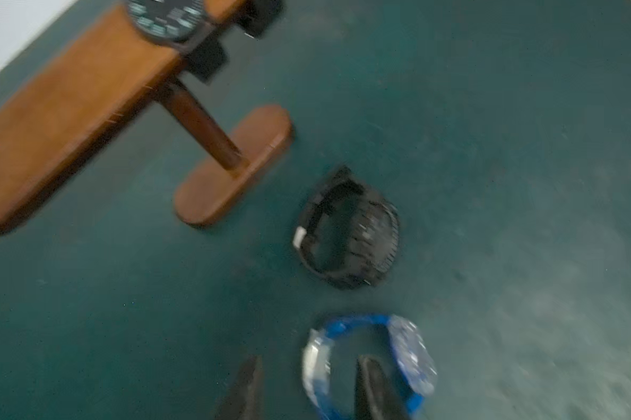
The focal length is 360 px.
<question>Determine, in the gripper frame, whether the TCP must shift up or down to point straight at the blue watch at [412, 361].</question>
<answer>Down.</answer>
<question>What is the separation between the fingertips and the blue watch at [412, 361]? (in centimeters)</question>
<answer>Approximately 14.8 cm.</answer>
